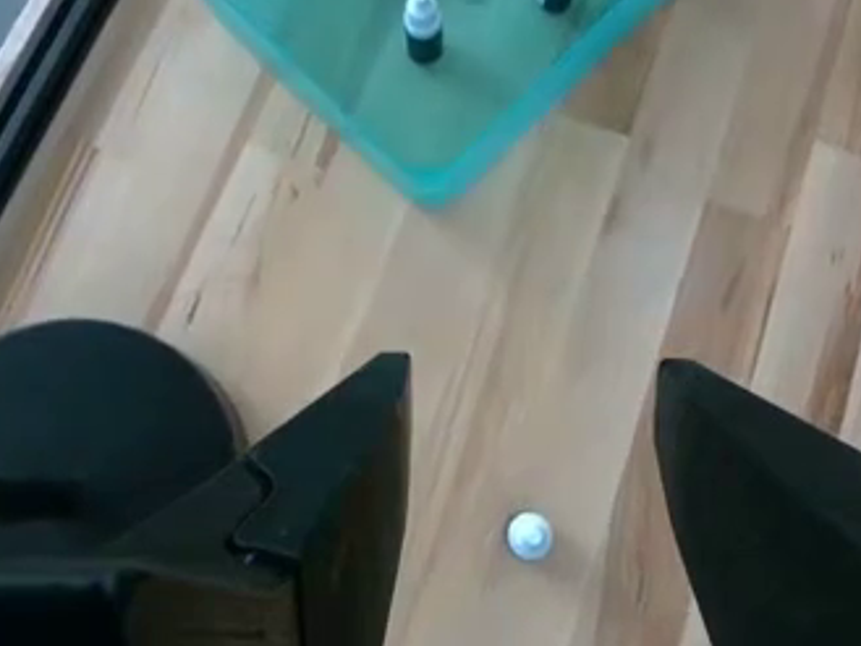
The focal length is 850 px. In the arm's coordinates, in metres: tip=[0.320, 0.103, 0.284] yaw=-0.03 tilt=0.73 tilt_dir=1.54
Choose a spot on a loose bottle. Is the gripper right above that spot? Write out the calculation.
Loose bottle: pixel (529, 537)
Spot straight below the gripper: (501, 537)
Gap right in the picture ≈ 0.010 m
Gap up in the picture ≈ -0.002 m
Picture right, in the arm's axes = (cos(yaw), sin(yaw)) = (cos(-0.03), sin(-0.03)) = (1.000, -0.030)
Picture up, in the arm's axes = (-sin(yaw), cos(yaw)) = (0.030, 1.000)
Move = gap right × picture right + gap up × picture up = 0.010 × (1.000, -0.030) + (-0.002) × (0.030, 1.000) = (0.010, -0.002) m
New position = tip + move = (0.320, 0.103) + (0.010, -0.002) = (0.330, 0.101) m
Distance to move = √(0.010² + (-0.002)²) = 0.010 m
Lined up (within 0.02 m)? 0.010 < 0.02, so yes
